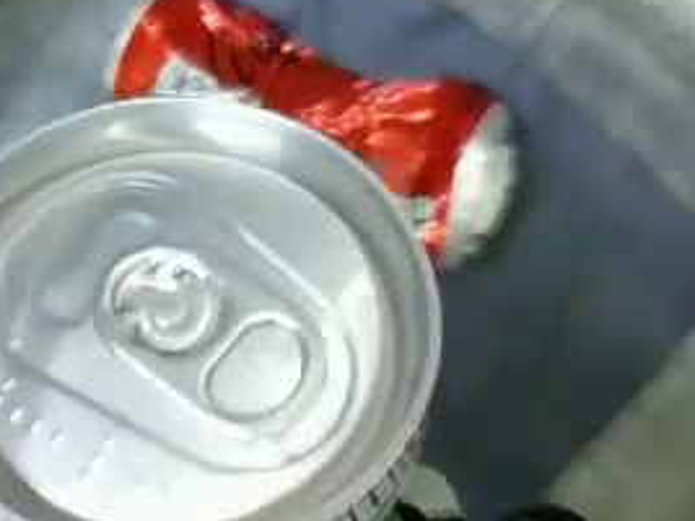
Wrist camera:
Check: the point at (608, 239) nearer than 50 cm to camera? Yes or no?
yes
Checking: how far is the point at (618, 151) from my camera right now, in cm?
28.8
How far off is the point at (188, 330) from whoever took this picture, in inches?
3.7
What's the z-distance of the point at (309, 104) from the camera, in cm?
28.1
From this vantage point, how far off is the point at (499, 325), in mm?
301
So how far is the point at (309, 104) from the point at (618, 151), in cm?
9.8
